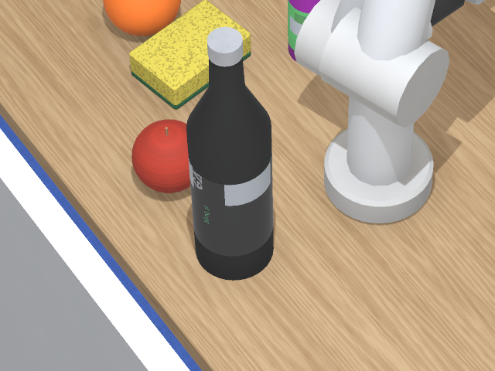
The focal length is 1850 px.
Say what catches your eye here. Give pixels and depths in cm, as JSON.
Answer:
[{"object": "bottle", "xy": [230, 167], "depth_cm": 163.1}]

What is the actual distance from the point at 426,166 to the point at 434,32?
0.212 m

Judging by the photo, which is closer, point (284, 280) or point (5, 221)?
point (5, 221)

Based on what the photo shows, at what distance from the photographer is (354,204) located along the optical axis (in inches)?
70.43

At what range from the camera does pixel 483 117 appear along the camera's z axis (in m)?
1.887

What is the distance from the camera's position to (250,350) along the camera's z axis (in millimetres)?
1722

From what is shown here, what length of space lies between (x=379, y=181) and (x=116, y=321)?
714 millimetres

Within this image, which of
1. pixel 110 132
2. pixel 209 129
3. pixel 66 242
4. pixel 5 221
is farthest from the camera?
pixel 110 132

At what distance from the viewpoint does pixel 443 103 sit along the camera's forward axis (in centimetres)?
190.0

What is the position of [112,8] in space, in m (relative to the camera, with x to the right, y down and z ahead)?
(-0.140, -0.185, 1.923)

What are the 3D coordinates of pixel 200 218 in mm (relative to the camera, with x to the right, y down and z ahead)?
(-43, 30, 1714)

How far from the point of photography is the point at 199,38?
1.915 m

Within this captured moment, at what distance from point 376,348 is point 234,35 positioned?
34.8 centimetres

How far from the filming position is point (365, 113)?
5.620ft

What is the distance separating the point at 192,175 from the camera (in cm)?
167.3

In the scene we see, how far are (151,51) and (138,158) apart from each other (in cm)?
15.5

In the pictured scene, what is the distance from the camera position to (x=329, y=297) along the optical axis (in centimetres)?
175.6

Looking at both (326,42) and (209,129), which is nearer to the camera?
(209,129)
